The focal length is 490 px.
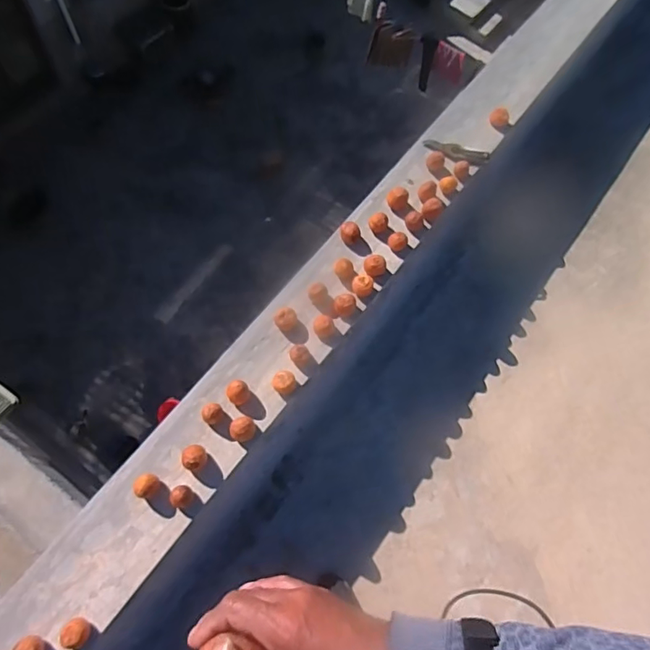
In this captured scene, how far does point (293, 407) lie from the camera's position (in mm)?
1418

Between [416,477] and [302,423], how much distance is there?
1.209 ft

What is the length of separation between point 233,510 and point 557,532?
0.919 m

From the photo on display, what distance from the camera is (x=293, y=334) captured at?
1206 millimetres

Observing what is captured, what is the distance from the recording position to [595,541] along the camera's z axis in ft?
4.661

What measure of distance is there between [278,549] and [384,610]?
31.8 cm

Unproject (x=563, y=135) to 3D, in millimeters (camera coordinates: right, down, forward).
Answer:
(913, -729, 1890)

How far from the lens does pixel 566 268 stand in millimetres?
1707

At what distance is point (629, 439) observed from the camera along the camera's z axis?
156.0cm

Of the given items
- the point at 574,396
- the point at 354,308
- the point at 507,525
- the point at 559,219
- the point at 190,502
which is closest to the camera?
the point at 190,502

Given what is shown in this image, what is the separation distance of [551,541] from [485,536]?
0.629ft

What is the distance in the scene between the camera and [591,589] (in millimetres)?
1356

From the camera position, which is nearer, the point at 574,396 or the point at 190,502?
the point at 190,502

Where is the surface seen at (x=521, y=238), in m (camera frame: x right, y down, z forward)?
(0.697, -0.305, 1.744)

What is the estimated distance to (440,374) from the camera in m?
1.547

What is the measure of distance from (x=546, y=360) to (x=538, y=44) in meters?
1.048

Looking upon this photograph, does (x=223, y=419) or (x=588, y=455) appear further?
(x=588, y=455)

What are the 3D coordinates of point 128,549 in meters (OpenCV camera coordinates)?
(-0.405, 0.464, 1.017)

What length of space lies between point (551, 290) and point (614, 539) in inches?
30.77

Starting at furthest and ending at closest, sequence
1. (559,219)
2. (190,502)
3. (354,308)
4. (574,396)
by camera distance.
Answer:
(559,219), (574,396), (354,308), (190,502)

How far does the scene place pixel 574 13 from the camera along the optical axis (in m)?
1.698

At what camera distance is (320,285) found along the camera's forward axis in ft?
3.964

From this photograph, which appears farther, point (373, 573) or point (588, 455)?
point (588, 455)
